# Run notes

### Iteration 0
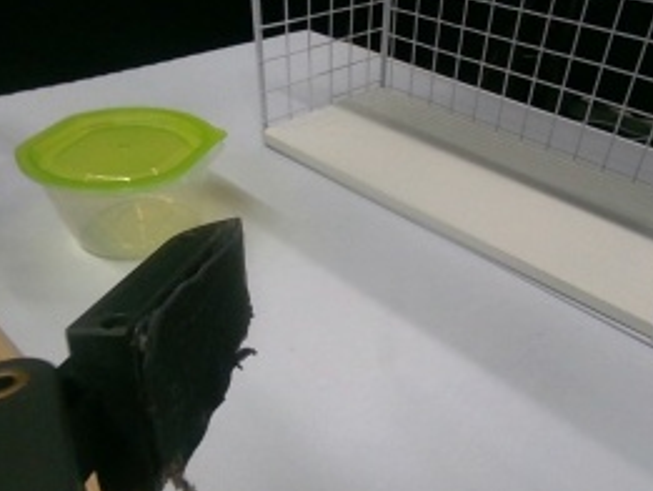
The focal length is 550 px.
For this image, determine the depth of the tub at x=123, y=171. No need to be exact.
~0.32 m
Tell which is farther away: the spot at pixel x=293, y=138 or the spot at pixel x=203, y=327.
the spot at pixel x=293, y=138
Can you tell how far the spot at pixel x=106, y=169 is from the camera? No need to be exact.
~0.32 m

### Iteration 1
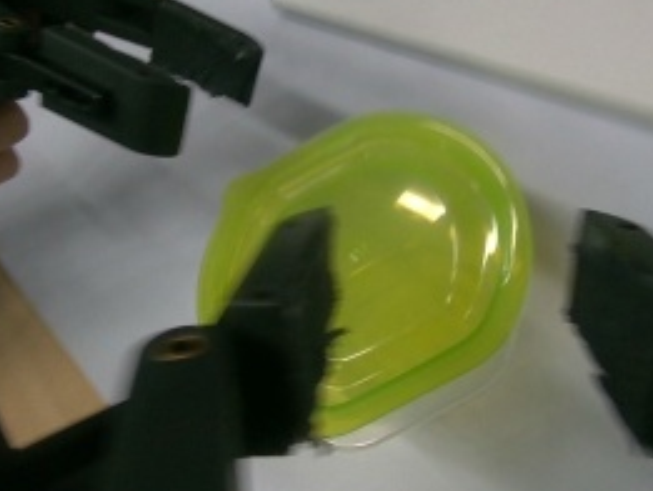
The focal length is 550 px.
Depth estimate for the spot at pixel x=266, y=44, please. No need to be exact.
~0.36 m
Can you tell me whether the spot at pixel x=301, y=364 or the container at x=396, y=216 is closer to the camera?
the spot at pixel x=301, y=364
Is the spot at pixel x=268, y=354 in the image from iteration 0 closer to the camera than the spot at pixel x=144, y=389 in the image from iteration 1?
no
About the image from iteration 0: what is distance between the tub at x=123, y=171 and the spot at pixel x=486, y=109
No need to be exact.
~0.37 m
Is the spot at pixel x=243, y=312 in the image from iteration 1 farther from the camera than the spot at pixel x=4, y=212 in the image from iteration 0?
no
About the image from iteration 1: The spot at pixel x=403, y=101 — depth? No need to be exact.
~0.28 m
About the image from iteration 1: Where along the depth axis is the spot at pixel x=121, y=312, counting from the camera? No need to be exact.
~0.28 m
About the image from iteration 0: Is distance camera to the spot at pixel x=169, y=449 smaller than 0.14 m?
yes
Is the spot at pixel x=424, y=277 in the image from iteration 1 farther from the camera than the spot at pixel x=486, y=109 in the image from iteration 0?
no
